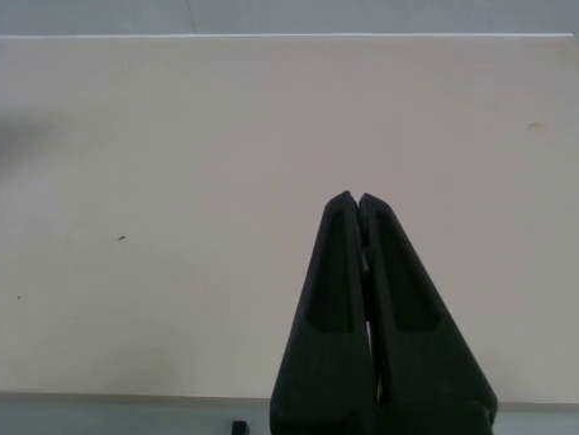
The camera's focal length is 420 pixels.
### What depth does the camera see pixel (279, 223) at (mm)? Roughly is fine. Leave out the unit.
357

### Between pixel (235, 265) and pixel (179, 123), which is nearer the lens?
pixel (235, 265)

### Which one's further back, pixel (136, 296) or pixel (376, 184)?
pixel (376, 184)

### Taking depth into account, what's the distance between pixel (179, 123) and pixel (279, 223) (mm)? Roughly is fine. Leave out the unit.
192

### In this picture, how far from the camera is pixel (160, 133) (mm)? Roughly is fine. Leave out the unit.
457

### Estimate the distance from the camera to pixel (37, 147). I need it in mm. Roughly is fine. Leave out the unit.
450

